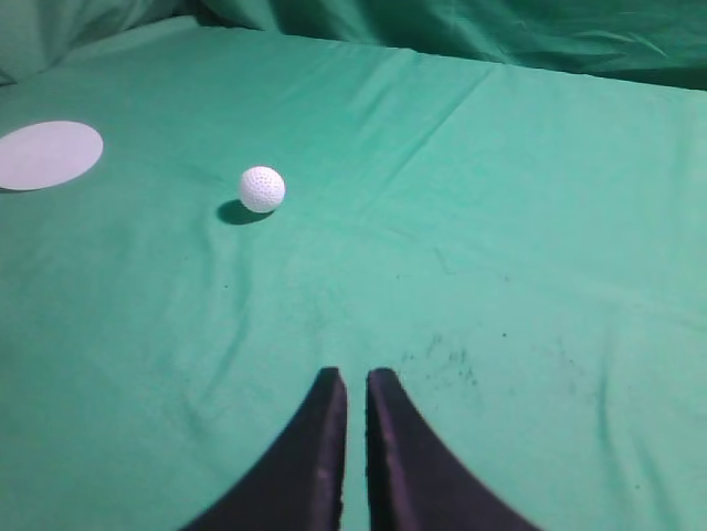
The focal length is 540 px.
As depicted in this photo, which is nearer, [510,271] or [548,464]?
[548,464]

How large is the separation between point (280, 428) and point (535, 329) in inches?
6.90

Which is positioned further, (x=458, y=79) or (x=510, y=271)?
(x=458, y=79)

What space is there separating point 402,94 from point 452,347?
1.239 feet

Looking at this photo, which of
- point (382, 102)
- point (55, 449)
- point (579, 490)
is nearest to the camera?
point (579, 490)

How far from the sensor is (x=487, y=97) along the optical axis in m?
0.61

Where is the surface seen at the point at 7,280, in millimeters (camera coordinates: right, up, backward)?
(-282, -28, -442)

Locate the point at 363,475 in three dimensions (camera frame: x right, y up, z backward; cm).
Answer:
(0.4, -12.3, -29.2)

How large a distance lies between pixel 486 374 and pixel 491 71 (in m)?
0.45

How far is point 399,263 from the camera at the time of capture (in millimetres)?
417

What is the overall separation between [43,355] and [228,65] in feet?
1.67

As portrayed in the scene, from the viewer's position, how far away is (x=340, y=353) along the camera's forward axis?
14.00 inches

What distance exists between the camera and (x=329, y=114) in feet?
2.04

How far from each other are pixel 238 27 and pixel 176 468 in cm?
76.0

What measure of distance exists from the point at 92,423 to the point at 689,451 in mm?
339

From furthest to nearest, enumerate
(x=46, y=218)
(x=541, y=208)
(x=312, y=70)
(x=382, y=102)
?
(x=312, y=70), (x=382, y=102), (x=46, y=218), (x=541, y=208)

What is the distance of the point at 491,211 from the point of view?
45.6 centimetres

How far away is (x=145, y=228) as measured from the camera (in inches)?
18.94

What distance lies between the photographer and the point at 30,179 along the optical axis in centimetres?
55.3

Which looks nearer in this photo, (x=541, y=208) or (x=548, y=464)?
(x=548, y=464)

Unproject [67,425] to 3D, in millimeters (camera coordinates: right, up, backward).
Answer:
(-175, -109, -332)

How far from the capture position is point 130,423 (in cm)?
33.0

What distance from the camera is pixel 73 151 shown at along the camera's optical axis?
23.30 inches
